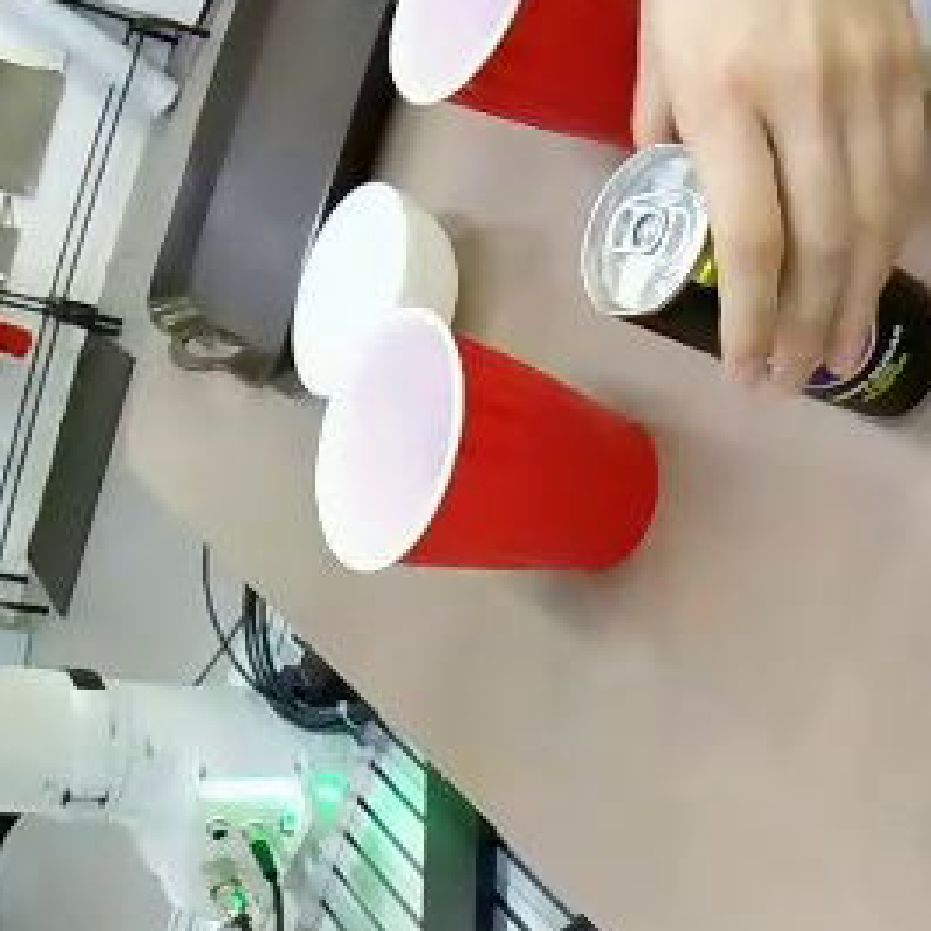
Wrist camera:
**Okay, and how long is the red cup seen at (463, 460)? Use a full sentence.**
The length of the red cup seen at (463, 460) is about 13cm.

